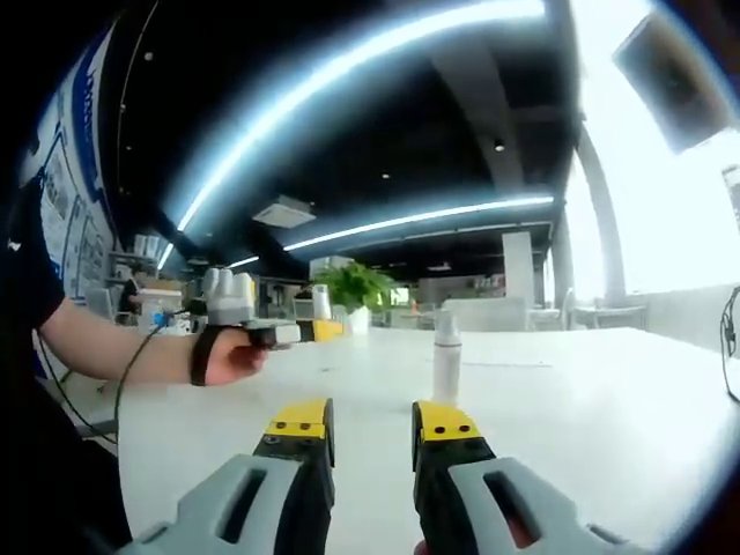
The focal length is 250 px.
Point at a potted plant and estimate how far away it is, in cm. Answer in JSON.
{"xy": [359, 288], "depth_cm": 98.5}
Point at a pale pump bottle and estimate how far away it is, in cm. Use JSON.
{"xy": [448, 346], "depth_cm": 26.5}
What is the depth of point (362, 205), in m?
3.961
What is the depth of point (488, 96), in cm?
169.3
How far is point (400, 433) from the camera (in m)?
0.208
